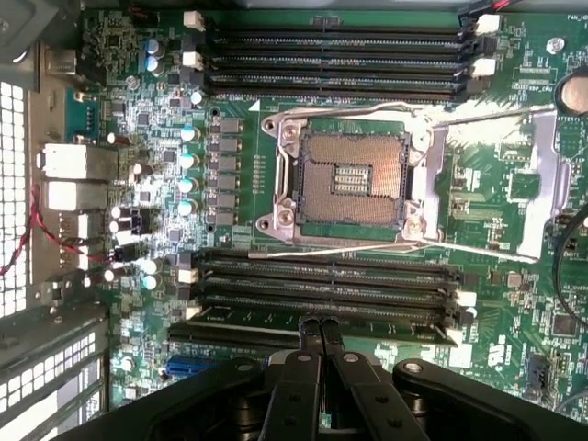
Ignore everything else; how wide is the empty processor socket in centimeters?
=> 5.6cm.
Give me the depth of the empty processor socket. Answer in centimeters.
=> 19.8cm.
